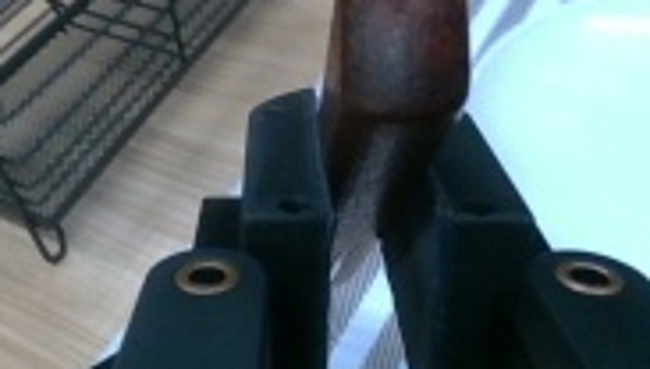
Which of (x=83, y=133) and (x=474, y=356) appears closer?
(x=474, y=356)

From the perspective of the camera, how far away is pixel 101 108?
360mm

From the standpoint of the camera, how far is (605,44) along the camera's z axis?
0.354 m

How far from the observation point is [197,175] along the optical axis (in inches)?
12.94

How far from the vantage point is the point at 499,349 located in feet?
0.270

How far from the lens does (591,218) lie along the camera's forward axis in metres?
0.296

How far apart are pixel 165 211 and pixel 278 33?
122 mm

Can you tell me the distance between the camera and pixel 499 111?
326 mm

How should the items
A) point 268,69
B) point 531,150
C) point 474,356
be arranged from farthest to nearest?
point 268,69, point 531,150, point 474,356

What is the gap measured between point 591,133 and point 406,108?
0.271 m

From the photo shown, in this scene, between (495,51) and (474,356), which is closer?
(474,356)

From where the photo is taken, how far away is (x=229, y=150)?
1.106 feet

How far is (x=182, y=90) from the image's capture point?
1.202 ft

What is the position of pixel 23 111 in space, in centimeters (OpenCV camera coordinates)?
(-14.5, -3.5, 36.0)

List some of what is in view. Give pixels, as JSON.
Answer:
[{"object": "reddish-brown wooden handle", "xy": [392, 37]}]

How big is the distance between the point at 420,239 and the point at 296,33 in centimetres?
31.6

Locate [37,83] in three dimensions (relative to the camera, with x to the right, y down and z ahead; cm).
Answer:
(-14.4, -5.1, 37.5)

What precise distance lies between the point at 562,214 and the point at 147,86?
0.196 metres
